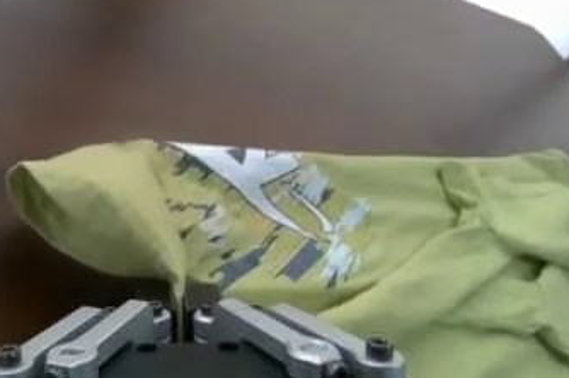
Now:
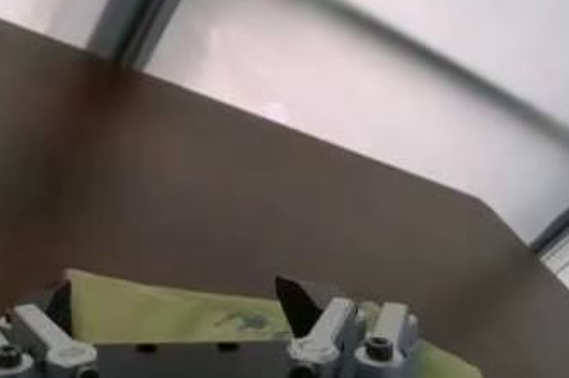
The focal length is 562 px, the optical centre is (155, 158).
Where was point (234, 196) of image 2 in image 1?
[330, 36]
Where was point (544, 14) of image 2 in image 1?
out of view
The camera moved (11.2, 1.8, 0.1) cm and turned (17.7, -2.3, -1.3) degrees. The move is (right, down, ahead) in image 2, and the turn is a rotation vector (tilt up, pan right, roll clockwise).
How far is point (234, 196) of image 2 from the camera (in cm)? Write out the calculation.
In image 1: (330, 36)
Lens distortion: small
With the camera's turn undone = (330, 36) rotated by (-17.7, 2.3, 1.3) degrees = (353, 215)
Disparity in x = 353 - 234 = 119 px
Pixels from centre = 353 - 155 = 198 px
Depth = (focal length · move right - pixels from centre · move ahead) / disparity = (562 · 11.2 - 198 · 0.1) / 119 = (6294.4 - 19.8) / 119 = 6274.6 / 119 = 52.7 cm
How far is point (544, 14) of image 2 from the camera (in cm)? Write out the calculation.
In image 1: out of view, so can't triangulate
Estimated depth ≈ 94.5 cm
